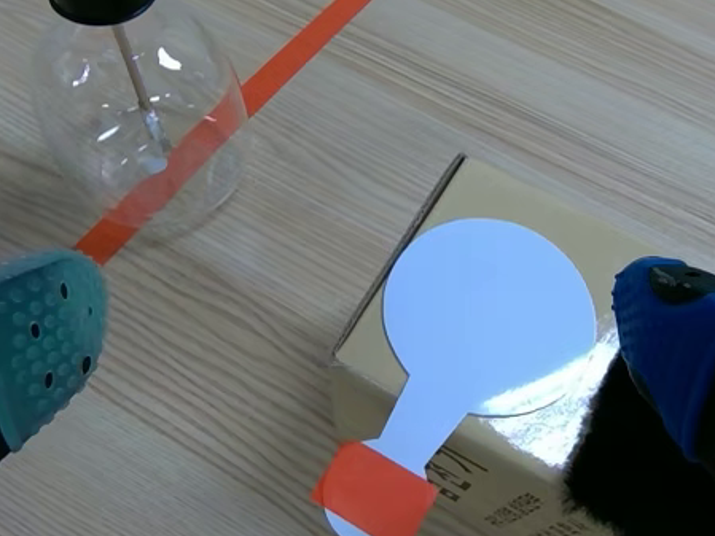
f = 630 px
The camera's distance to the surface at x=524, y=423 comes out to eighteen centimetres.
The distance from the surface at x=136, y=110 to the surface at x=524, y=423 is twenty centimetres.
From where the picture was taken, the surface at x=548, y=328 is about twenty centimetres away.
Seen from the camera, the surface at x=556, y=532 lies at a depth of twenty-one centimetres.
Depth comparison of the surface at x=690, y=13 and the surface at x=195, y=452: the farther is the surface at x=690, y=13.
